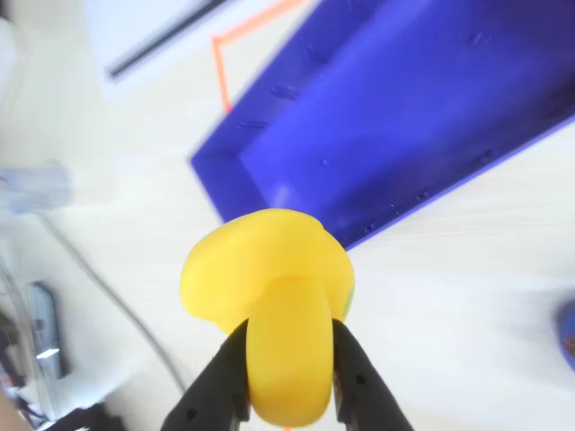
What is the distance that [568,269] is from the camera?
0.152m

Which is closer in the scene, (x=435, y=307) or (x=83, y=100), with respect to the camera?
(x=435, y=307)

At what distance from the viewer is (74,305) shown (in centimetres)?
44.9

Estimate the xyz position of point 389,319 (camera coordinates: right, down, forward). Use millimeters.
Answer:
(83, 54, 203)

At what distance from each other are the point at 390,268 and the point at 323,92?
0.123m

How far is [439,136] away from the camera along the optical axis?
0.571ft

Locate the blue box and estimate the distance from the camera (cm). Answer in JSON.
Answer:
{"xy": [404, 116], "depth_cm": 18.3}

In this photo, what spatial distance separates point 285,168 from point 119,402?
0.366 metres

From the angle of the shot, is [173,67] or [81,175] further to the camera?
[81,175]

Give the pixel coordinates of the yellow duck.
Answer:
[269,297]

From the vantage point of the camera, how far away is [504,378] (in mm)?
170

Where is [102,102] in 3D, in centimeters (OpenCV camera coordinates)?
(-18.2, -15.2, 35.8)

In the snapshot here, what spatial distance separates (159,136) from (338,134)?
18.5cm

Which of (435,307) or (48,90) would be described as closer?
(435,307)

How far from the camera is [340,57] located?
0.193m

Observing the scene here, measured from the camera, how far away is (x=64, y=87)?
406 mm

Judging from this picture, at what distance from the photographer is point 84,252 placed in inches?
16.60

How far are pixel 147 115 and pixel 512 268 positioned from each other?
1.052 feet

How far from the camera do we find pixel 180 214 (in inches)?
11.99
